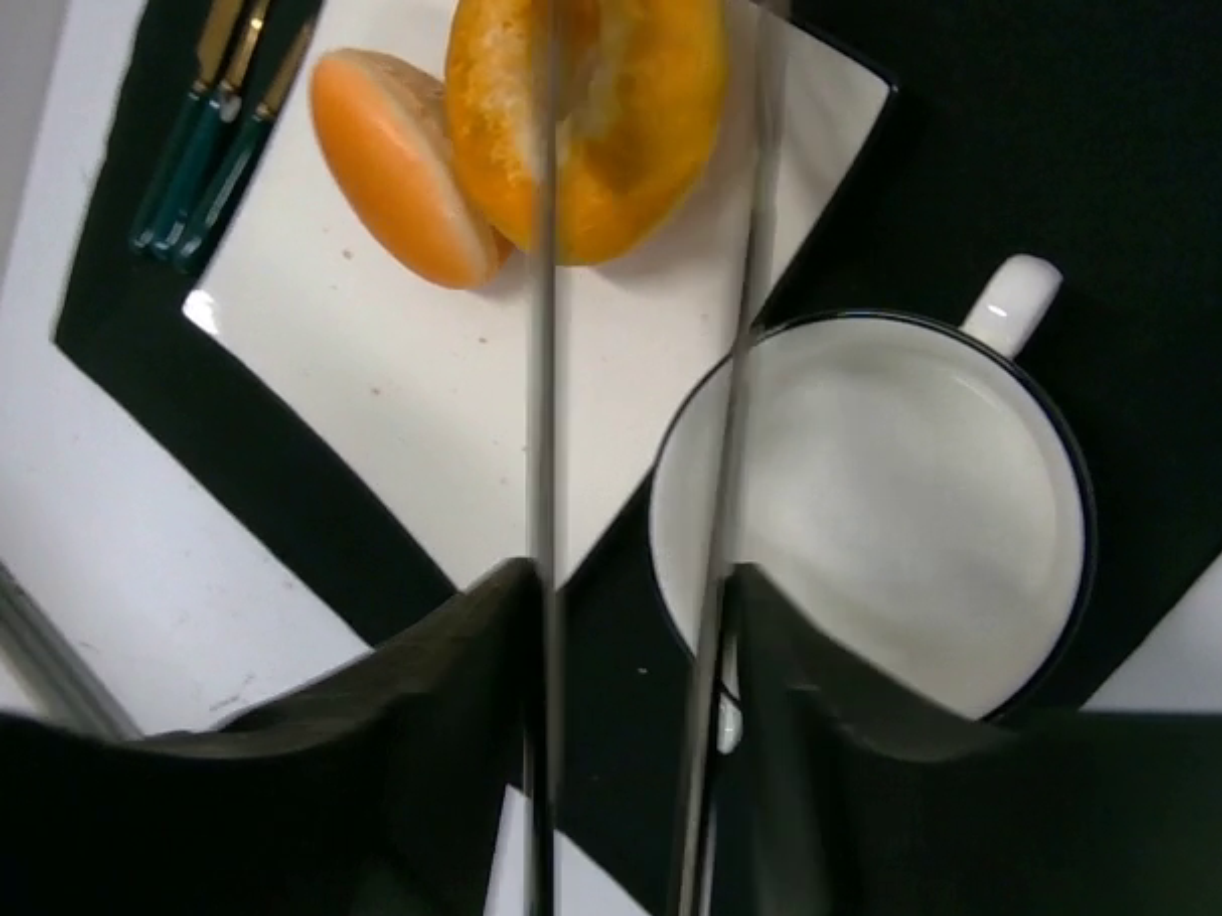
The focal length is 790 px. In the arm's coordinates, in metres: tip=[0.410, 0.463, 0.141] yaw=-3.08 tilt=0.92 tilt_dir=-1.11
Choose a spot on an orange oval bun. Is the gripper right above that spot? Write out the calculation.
Orange oval bun: at (377, 109)
Where the gripper would land: (789, 529)
Gap right in the picture ≈ -0.116 m
Gap up in the picture ≈ 0.124 m
Picture right, in the arm's axes = (cos(yaw), sin(yaw)) = (cos(-3.08), sin(-3.08)) = (-0.998, -0.062)
Picture up, in the arm's axes = (-sin(yaw), cos(yaw)) = (0.062, -0.998)
Move = gap right × picture right + gap up × picture up = -0.116 × (-0.998, -0.062) + 0.124 × (0.062, -0.998) = (0.123, -0.117) m
Target = tip + move = (0.410, 0.463) + (0.123, -0.117) = (0.533, 0.346) m
Distance to move = √(0.123² + (-0.117)²) = 0.170 m
Lined up (within 0.02 m)? 0.170 ≥ 0.02, so no
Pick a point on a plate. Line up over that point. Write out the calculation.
Plate: at (405, 371)
Where the gripper would land: (789, 529)
Gap right in the picture ≈ -0.149 m
Gap up in the picture ≈ 0.050 m
Picture right, in the arm's axes = (cos(yaw), sin(yaw)) = (cos(-3.08), sin(-3.08)) = (-0.998, -0.062)
Picture up, in the arm's axes = (-sin(yaw), cos(yaw)) = (0.062, -0.998)
Move = gap right × picture right + gap up × picture up = -0.149 × (-0.998, -0.062) + 0.050 × (0.062, -0.998) = (0.152, -0.041) m
Target = tip + move = (0.410, 0.463) + (0.152, -0.041) = (0.562, 0.422) m
Distance to move = √(0.152² + (-0.041)²) = 0.157 m
Lined up before moving (within 0.02 m)? 0.157 ≥ 0.02, so no
